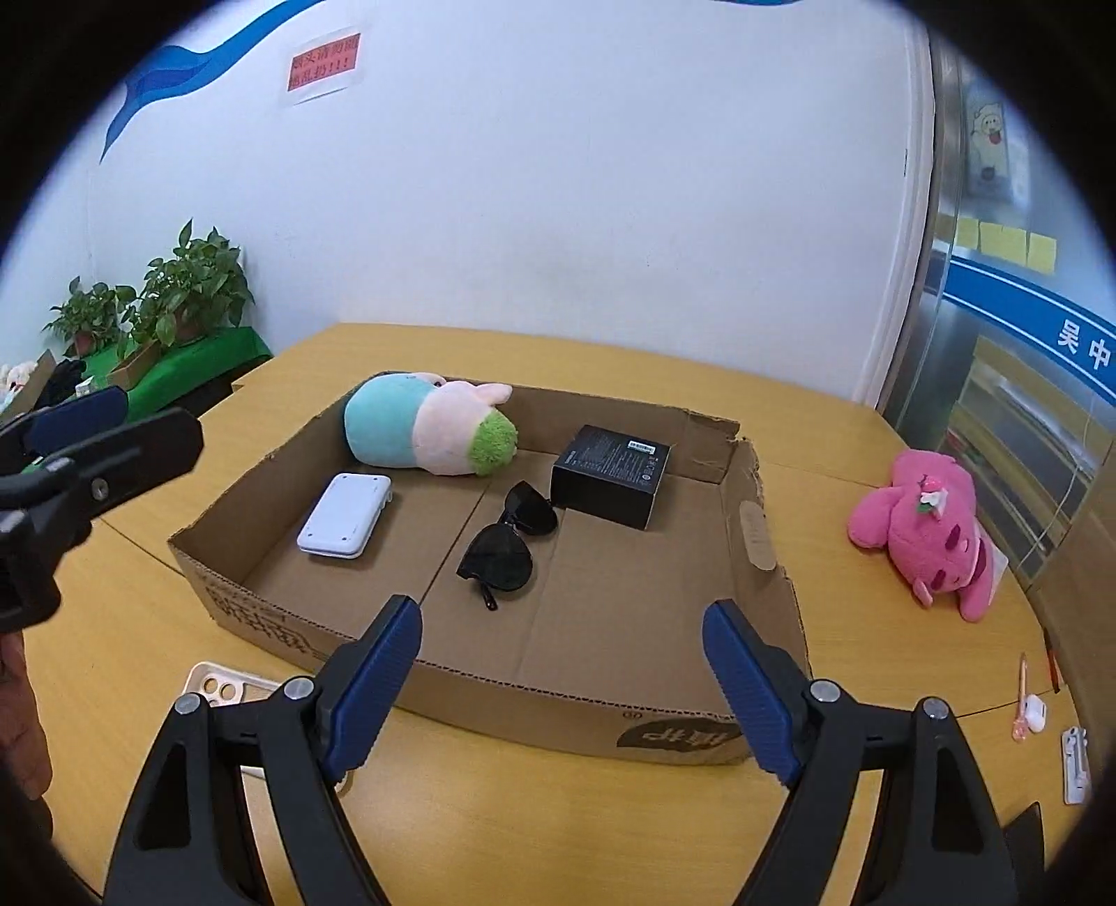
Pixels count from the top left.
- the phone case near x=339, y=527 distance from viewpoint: 34.0 centimeters
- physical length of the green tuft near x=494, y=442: 6.3 centimeters
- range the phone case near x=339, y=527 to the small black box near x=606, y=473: 25.1 centimeters
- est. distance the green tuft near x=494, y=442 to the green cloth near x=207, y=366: 106.3 centimeters
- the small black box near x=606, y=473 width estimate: 10.1 centimeters
